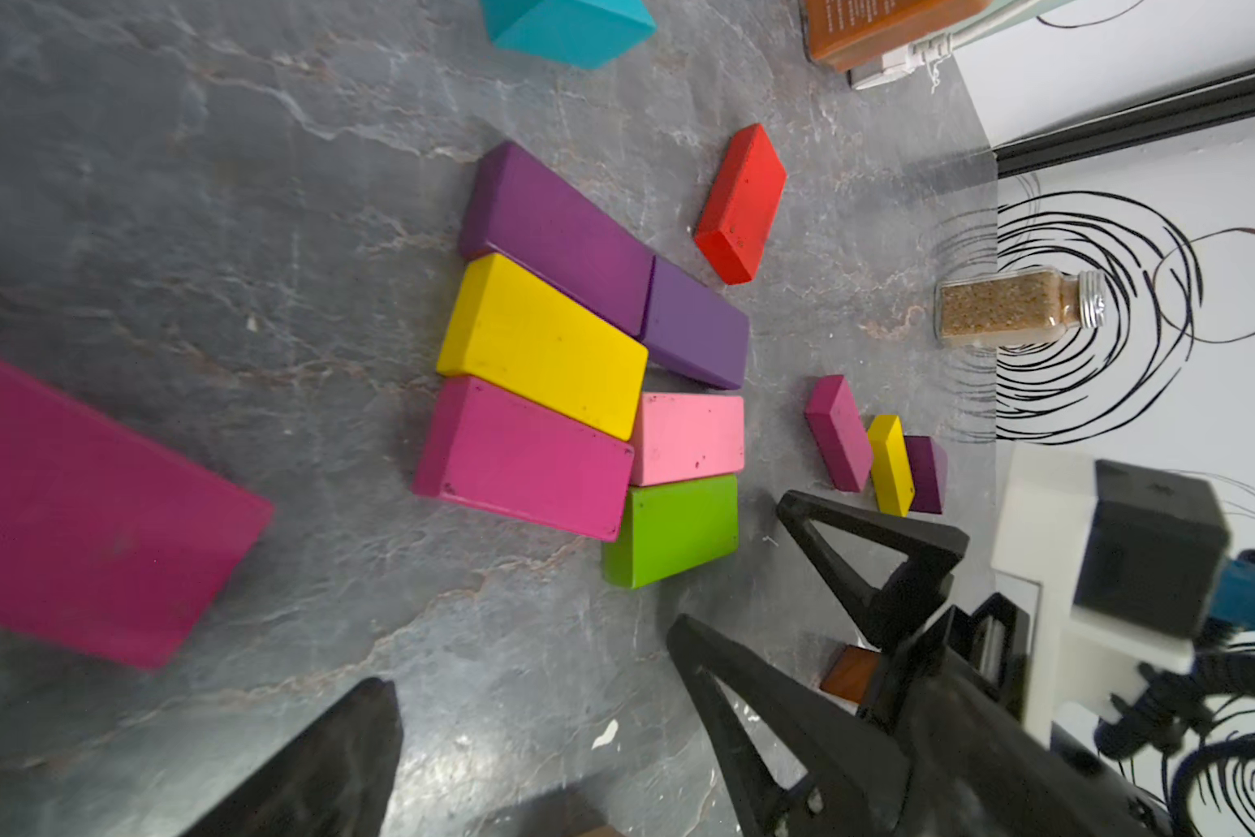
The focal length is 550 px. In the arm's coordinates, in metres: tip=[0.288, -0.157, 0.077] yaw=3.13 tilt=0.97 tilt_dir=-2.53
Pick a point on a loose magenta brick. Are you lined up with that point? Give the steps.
Loose magenta brick: at (49, 489)
Where the gripper would land, going straight down: (446, 607)
Error right in the image ~ -0.069 m
Error up in the image ~ 0.037 m
Image right, in the arm's axes = (cos(yaw), sin(yaw)) = (cos(3.13), sin(3.13)) = (-1.000, 0.012)
Image up, in the arm's axes = (-sin(yaw), cos(yaw)) = (-0.012, -1.000)
Move = error right * image right + error up * image up = -0.069 * (-1.000, 0.012) + 0.037 * (-0.012, -1.000) = (0.069, -0.038) m
Target = tip + move = (0.288, -0.157) + (0.069, -0.038) = (0.357, -0.195) m
Length of the move = sqrt(0.069**2 + (-0.038)**2) = 0.079 m
Lined up (within 0.02 m)? 0.079 >= 0.02, so no
